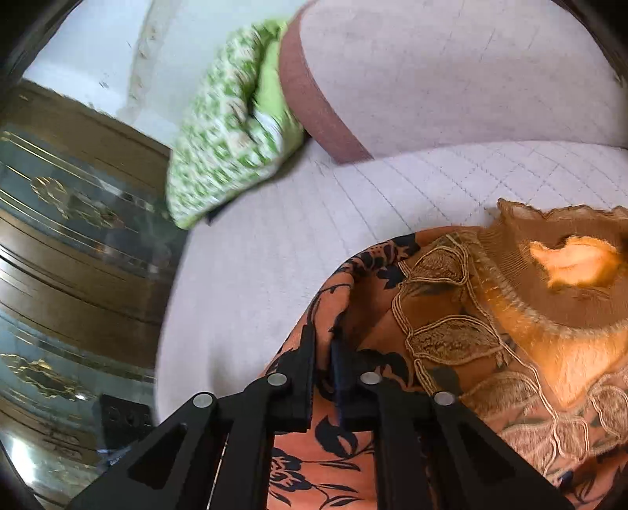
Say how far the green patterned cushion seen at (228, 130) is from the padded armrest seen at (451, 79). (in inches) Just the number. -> 11.7
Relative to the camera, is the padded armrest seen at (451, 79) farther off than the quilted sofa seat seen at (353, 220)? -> no
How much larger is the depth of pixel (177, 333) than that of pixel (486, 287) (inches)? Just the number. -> 15.7
